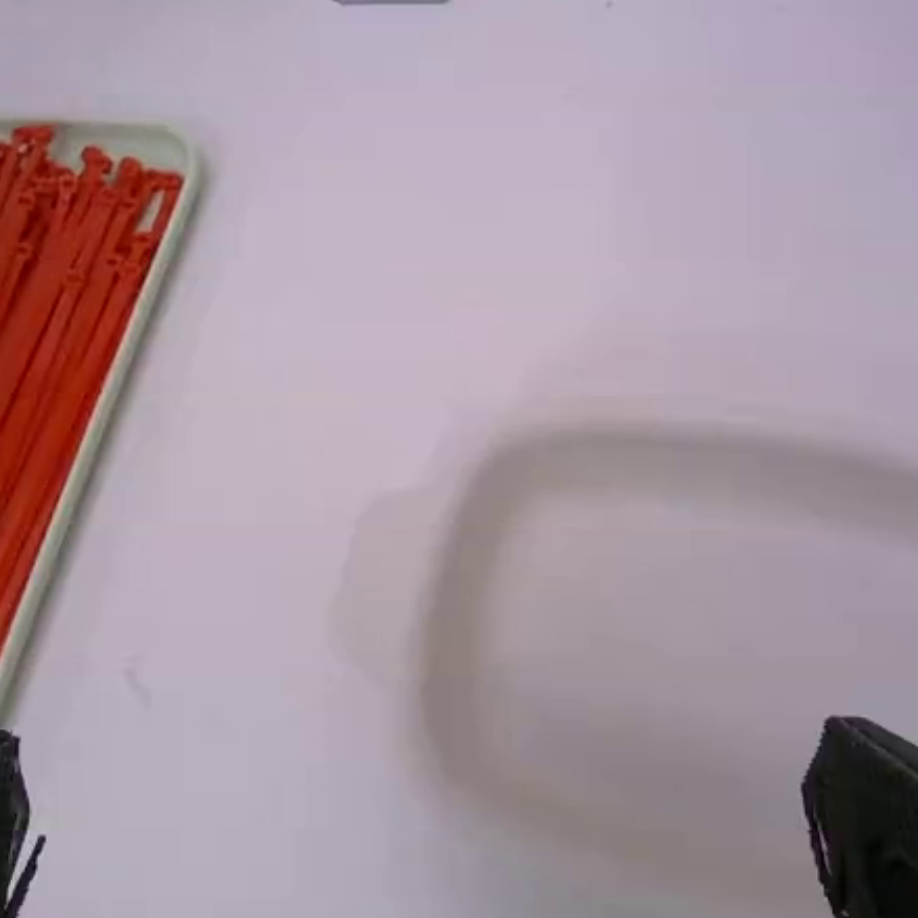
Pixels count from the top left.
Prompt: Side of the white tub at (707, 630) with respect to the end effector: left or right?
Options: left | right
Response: right

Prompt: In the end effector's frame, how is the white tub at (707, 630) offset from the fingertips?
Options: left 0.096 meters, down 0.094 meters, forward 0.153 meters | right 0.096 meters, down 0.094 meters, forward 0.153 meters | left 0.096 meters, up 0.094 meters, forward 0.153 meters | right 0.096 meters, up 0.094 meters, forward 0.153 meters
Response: right 0.096 meters, down 0.094 meters, forward 0.153 meters

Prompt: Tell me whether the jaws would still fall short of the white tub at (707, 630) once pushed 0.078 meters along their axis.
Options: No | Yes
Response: Yes

